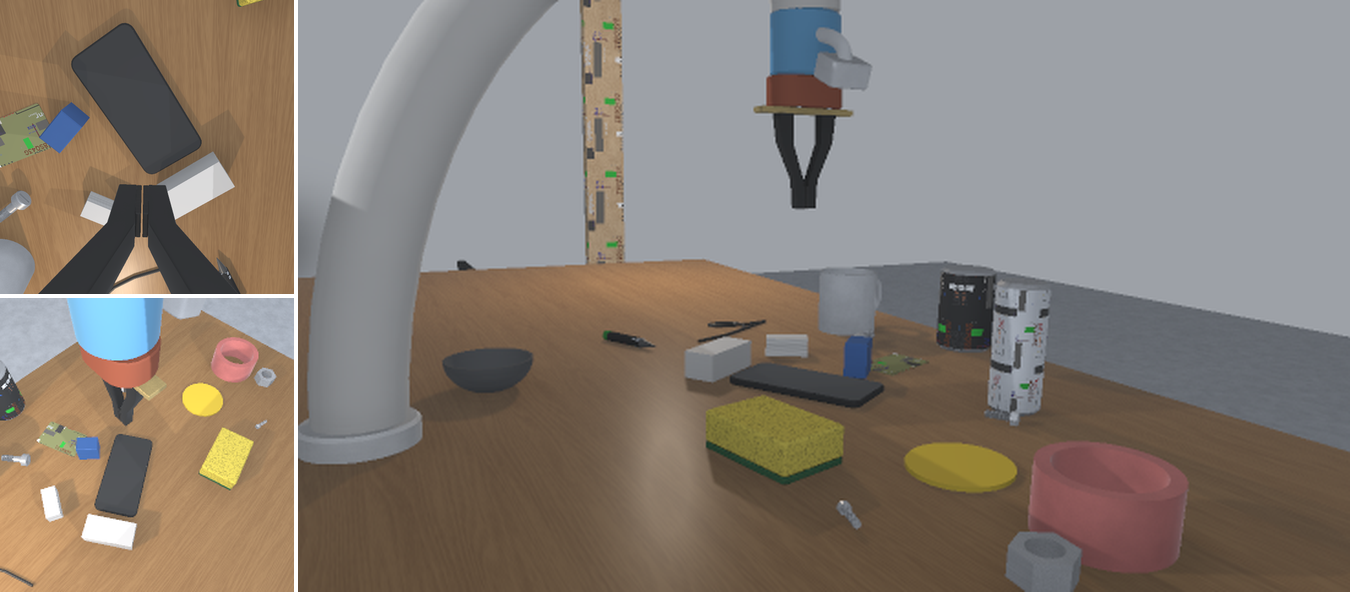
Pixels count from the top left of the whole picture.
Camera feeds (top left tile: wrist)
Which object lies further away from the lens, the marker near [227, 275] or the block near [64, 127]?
marker
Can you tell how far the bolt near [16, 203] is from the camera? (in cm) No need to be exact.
34
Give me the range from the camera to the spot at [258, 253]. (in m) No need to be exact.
0.39
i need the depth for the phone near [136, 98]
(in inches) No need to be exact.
12
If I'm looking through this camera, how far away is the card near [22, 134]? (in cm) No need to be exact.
33
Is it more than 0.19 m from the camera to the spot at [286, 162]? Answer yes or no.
Yes
